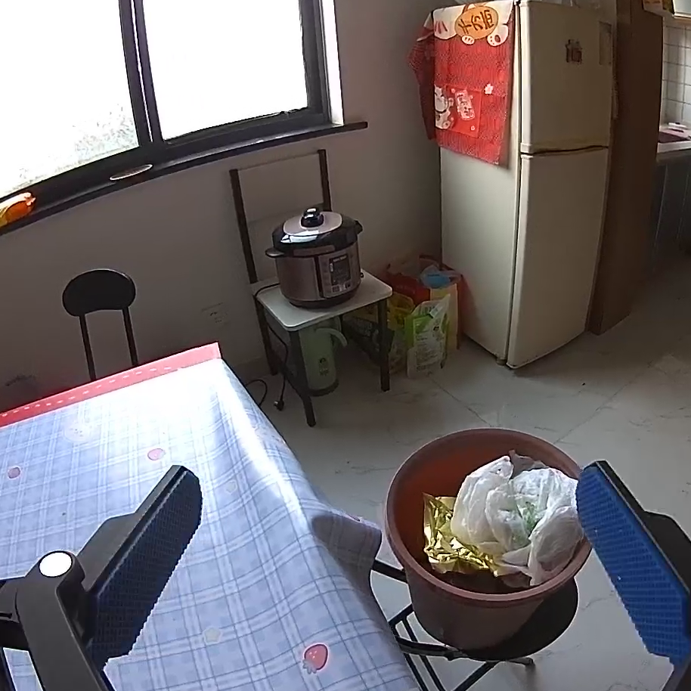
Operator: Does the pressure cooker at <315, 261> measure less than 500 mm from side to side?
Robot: Yes.
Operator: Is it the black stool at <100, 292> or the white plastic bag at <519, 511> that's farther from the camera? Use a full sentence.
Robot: For the black stool at <100, 292> versus the white plastic bag at <519, 511>, the deeper object is the black stool.
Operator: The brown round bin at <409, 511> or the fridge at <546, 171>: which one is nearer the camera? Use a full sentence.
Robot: Weighing the brown round bin at <409, 511> against the fridge at <546, 171> for camera distance, the nearer is the brown round bin.
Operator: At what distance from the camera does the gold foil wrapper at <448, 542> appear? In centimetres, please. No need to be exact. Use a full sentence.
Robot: The camera is separated from the gold foil wrapper at <448, 542> by 52 cm.
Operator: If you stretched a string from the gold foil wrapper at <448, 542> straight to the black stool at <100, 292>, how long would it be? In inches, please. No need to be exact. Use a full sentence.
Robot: distance from the gold foil wrapper at <448, 542> to the black stool at <100, 292> is roughly 42 in
